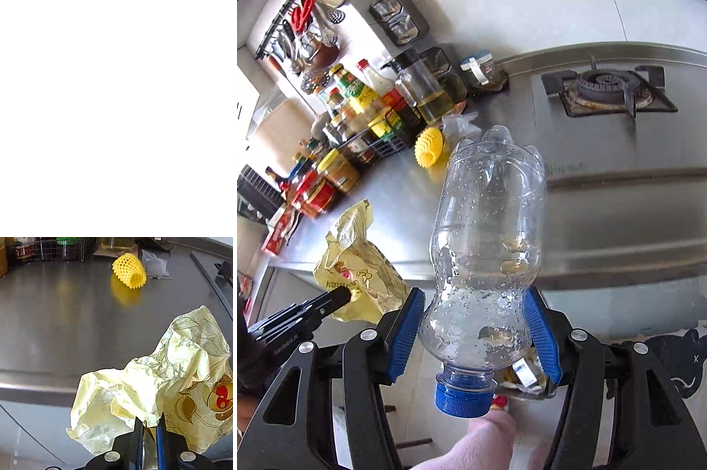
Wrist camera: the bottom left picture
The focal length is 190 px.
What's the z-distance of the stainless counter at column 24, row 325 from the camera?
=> 24.6 cm
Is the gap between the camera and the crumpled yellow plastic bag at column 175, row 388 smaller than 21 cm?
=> yes
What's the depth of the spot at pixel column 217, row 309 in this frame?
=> 31.1 cm
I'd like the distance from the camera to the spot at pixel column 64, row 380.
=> 19.4 cm
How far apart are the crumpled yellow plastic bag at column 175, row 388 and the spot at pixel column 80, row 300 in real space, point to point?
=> 23.4 cm
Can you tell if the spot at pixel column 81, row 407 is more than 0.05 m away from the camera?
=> yes
